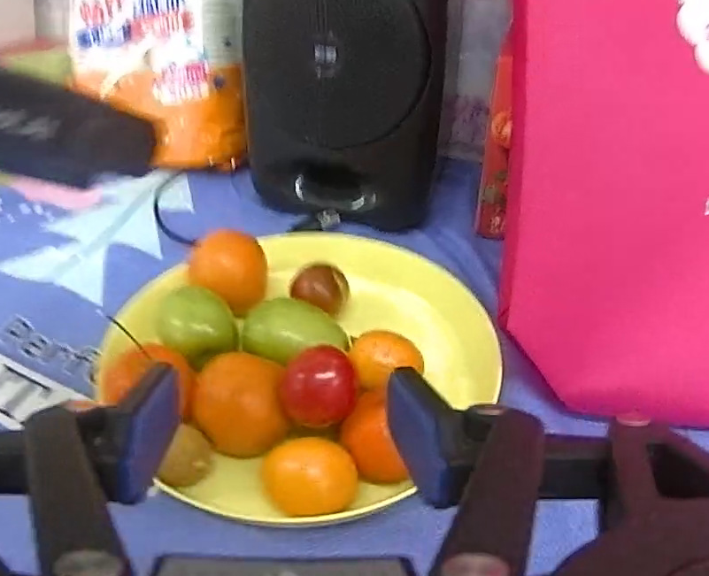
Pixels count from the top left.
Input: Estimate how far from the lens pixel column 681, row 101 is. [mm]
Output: 264 mm.
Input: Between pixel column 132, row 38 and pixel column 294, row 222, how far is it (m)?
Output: 0.187 m.
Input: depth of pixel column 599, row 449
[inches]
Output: 3.6 in.
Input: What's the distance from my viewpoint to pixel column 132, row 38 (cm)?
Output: 44.1 cm.
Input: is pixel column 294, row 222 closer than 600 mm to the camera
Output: Yes.
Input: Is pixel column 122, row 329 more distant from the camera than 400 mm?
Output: No.
